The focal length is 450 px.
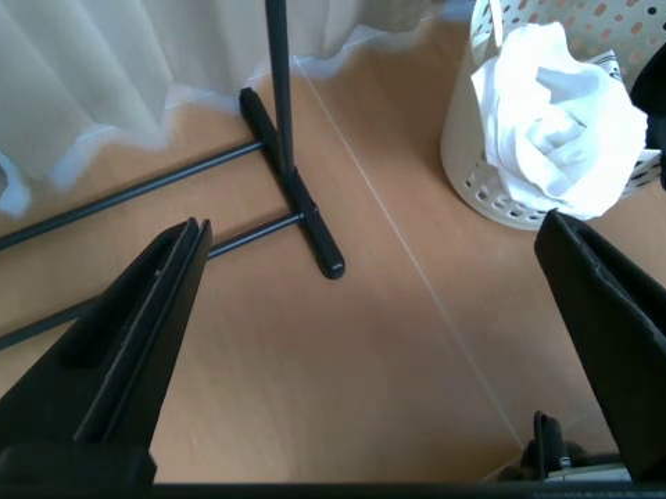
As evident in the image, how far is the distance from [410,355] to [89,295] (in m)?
0.536

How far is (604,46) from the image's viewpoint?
0.783 meters

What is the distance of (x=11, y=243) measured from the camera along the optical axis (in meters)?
0.767

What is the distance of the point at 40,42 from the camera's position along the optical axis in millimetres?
645

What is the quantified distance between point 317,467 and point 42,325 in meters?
0.485

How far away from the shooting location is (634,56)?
0.757m

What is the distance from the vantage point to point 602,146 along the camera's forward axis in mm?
486

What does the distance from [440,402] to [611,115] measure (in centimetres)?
47.6

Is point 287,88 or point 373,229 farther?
point 373,229

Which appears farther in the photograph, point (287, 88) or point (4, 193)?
point (4, 193)

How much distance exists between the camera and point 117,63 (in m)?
0.681

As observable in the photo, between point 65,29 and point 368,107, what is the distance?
53.2 centimetres

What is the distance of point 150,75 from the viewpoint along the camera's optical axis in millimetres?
778

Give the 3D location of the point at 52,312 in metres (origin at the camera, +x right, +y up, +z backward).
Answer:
(-0.457, -0.103, -0.741)

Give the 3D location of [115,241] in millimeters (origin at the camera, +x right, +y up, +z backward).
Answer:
(-376, 14, -791)

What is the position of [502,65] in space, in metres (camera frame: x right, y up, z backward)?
(0.191, 0.207, -0.506)

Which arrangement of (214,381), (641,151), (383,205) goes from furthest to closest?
(383,205) → (214,381) → (641,151)

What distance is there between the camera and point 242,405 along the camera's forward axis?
27.81 inches

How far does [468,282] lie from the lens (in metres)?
0.800

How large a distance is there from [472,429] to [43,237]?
78.6 cm

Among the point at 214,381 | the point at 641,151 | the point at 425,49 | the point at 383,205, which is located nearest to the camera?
the point at 641,151

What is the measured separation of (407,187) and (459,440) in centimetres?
44.7
